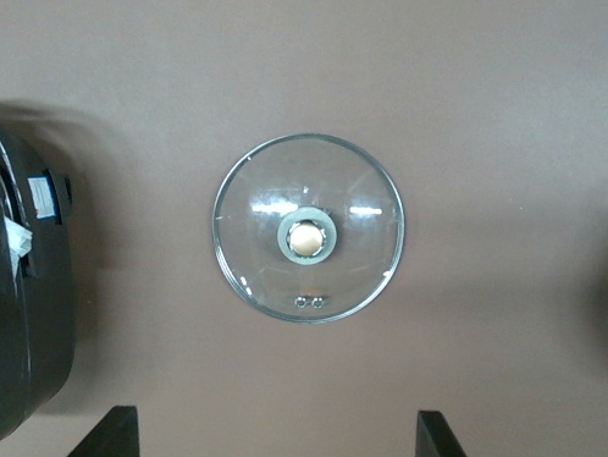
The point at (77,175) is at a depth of 60.6 cm.
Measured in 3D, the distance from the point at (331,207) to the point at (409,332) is 19.6 cm.
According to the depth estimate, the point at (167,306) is 62.5 cm from the camera.
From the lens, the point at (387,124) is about 58.2 cm away.
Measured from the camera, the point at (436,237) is 59.8 cm away.
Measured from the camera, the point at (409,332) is 61.5 cm away.
